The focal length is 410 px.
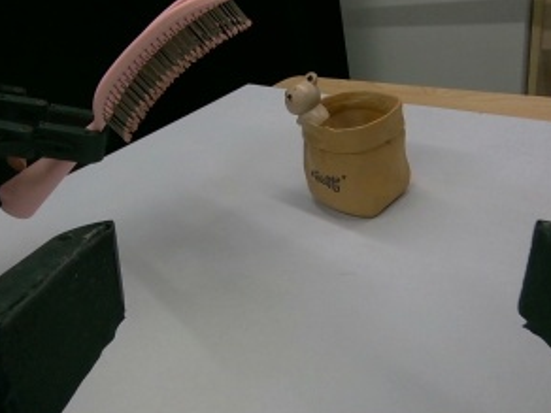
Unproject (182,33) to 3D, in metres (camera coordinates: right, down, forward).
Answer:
(-0.057, -0.106, 0.251)

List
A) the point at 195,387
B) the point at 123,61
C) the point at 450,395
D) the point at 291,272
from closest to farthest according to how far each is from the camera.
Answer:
1. the point at 450,395
2. the point at 195,387
3. the point at 123,61
4. the point at 291,272

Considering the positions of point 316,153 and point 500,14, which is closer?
point 316,153

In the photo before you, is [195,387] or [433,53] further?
[433,53]

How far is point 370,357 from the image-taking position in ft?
0.712

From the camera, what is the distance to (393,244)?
284mm

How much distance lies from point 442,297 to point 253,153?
28.2cm

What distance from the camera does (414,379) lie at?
200 mm

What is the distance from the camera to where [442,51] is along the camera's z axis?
1.458 meters

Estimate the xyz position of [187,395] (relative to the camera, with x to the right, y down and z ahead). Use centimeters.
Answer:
(-4.9, 10.5, 22.8)

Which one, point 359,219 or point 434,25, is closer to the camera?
point 359,219

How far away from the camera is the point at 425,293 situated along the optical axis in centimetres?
24.2

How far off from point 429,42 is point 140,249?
1449mm

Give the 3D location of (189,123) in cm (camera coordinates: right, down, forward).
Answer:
(-12.7, -12.4, 61.3)

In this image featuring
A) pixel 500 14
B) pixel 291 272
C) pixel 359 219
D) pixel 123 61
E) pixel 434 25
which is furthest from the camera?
pixel 434 25

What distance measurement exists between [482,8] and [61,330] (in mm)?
1560

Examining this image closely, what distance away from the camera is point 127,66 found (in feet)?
0.836

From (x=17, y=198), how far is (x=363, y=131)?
0.826 ft

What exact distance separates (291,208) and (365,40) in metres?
1.507

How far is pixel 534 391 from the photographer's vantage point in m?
0.181

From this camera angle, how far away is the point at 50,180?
0.301m

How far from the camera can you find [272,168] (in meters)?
0.424

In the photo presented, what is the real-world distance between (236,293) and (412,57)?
1.518 m
